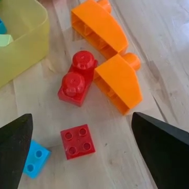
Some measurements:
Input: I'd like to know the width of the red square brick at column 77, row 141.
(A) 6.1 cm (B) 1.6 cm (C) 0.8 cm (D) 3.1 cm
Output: (D)
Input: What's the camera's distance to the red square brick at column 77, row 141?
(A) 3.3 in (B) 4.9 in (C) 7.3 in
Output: (C)
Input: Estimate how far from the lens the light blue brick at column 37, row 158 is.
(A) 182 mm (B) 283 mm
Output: (A)
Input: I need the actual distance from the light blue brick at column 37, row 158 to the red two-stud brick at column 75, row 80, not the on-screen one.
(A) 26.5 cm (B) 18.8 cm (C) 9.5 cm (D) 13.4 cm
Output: (C)
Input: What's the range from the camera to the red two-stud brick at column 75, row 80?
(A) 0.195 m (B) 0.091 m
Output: (A)
